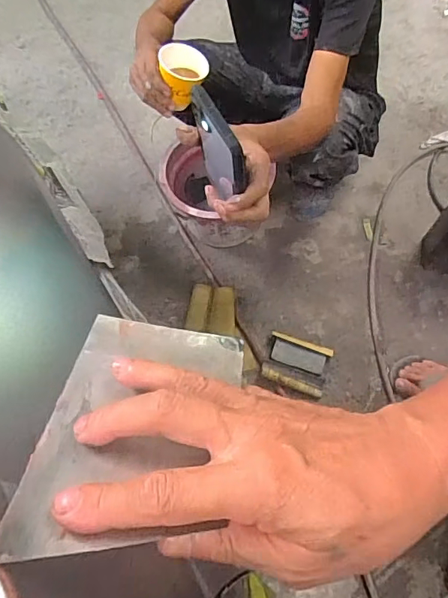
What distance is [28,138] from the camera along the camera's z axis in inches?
35.02

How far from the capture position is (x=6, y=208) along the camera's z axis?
711 millimetres

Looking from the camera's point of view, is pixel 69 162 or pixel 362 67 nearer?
pixel 362 67

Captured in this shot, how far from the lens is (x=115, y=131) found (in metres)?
1.40

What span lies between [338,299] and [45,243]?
70.8 cm

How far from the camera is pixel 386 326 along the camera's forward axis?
1.14m

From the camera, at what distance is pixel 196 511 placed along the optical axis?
0.21 m

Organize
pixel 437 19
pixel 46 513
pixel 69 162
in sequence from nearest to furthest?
pixel 46 513 → pixel 69 162 → pixel 437 19

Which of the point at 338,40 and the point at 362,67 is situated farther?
the point at 362,67

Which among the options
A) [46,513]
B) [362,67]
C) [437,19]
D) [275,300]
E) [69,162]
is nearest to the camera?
[46,513]

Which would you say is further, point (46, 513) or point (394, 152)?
point (394, 152)

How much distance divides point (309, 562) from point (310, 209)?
111.2 centimetres

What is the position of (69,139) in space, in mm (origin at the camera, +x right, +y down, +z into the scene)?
(-461, -484, 1412)

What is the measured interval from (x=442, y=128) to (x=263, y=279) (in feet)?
2.36

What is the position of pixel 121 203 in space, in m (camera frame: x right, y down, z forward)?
(-0.283, -0.270, 1.319)

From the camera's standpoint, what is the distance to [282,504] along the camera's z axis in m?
0.20

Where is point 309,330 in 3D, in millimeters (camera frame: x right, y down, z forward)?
(211, 73, 1146)

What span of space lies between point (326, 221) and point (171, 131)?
523mm

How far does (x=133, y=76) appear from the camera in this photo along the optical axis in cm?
79.8

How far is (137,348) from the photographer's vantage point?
0.30 metres

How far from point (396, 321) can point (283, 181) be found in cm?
45.8

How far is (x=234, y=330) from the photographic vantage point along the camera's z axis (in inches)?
45.41

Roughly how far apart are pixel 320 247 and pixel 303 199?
0.453 feet
